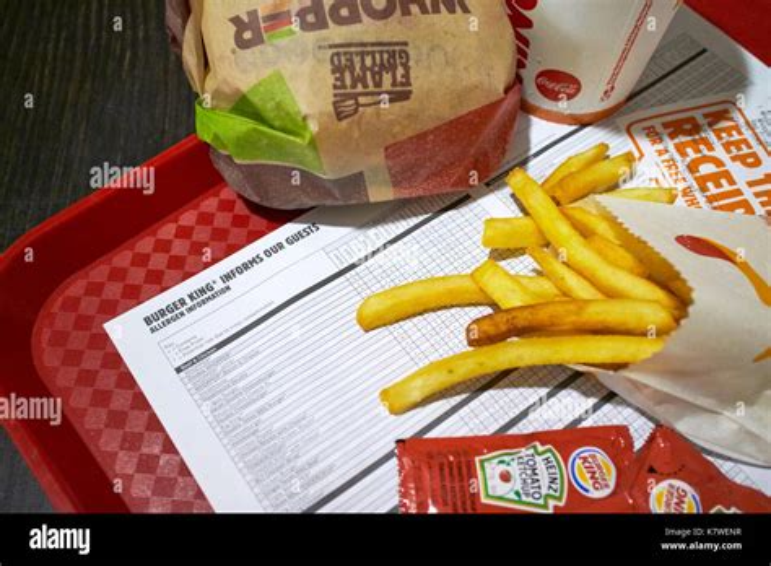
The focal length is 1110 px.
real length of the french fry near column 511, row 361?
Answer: 8.6 centimetres.
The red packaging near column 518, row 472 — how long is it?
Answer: 7.1 centimetres.
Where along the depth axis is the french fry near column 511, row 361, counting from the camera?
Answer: 33.4 centimetres.
